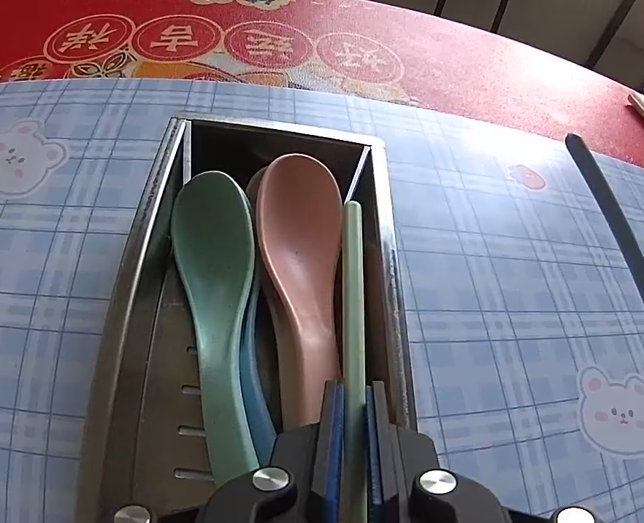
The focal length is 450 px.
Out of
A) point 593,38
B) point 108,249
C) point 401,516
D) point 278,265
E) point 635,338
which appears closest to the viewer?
point 401,516

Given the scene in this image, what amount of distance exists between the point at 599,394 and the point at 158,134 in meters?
0.275

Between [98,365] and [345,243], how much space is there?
0.099 metres

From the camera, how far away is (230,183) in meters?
0.177

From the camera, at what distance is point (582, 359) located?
0.668ft

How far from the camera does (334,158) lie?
0.202 metres

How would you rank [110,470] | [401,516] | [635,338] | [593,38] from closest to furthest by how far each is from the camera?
[401,516] < [110,470] < [635,338] < [593,38]

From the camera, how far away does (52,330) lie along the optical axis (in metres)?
0.158

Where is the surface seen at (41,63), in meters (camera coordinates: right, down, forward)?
(-0.207, -0.146, 0.259)

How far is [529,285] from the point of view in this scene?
226mm

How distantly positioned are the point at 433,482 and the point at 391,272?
0.300 ft

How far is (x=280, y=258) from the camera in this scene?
167 mm

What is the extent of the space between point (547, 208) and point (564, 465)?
17.0cm

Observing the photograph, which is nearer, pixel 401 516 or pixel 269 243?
pixel 401 516

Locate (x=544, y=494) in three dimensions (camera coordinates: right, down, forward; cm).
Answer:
(9.4, 10.0, 15.7)

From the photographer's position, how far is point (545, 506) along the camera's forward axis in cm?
15.4

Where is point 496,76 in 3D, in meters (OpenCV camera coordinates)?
(0.160, -0.175, 0.375)

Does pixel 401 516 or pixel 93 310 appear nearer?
pixel 401 516

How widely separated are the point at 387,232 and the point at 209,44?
0.753ft

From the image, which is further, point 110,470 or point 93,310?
point 93,310

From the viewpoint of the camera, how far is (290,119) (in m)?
0.264

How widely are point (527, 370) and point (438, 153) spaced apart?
14.9cm

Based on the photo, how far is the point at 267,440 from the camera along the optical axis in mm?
133
